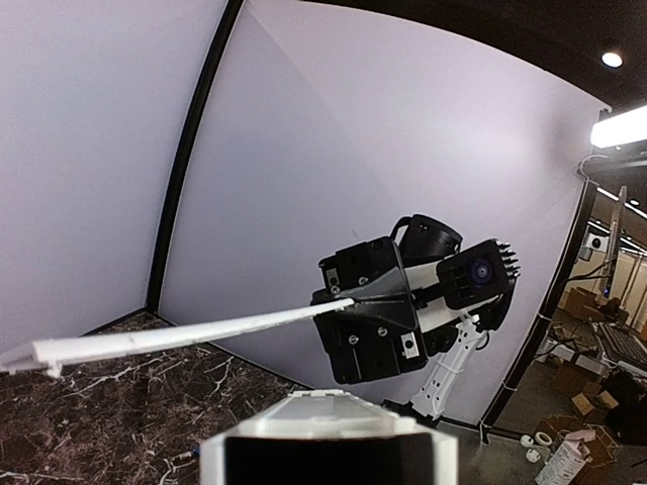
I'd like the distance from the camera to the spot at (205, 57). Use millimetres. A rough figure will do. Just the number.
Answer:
821
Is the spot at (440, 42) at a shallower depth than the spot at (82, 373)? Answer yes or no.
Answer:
No.
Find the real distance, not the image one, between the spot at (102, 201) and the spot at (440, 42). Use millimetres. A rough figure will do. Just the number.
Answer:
861
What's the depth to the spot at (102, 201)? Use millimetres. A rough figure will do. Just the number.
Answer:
669
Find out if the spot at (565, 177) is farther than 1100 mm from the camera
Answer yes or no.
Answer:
No.
